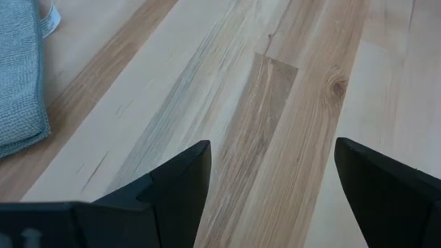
The three-part move needed to put the fingertips on the cloth at 10,78 is 17.9 centimeters to the left, 1.0 centimeters up and 8.2 centimeters forward.
